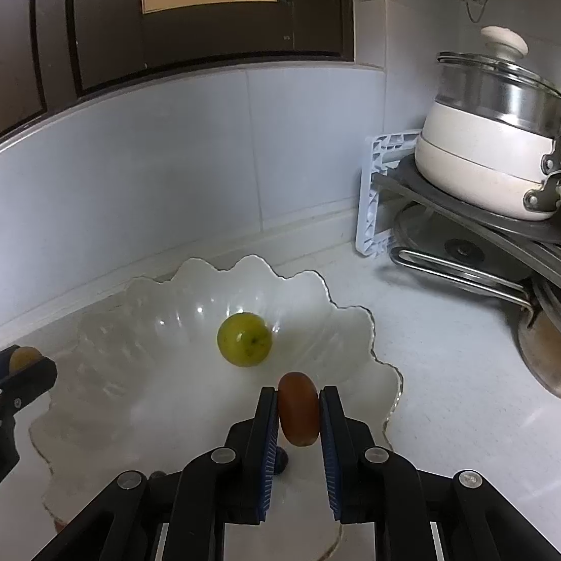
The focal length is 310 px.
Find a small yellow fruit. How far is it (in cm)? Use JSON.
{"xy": [244, 337], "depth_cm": 25.8}
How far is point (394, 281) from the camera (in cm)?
37.9
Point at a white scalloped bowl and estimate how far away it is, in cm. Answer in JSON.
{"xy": [145, 394], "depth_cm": 25.9}
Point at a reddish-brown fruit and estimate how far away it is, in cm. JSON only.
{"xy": [297, 398], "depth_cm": 11.3}
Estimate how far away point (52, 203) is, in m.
0.227
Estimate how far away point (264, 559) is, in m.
0.135
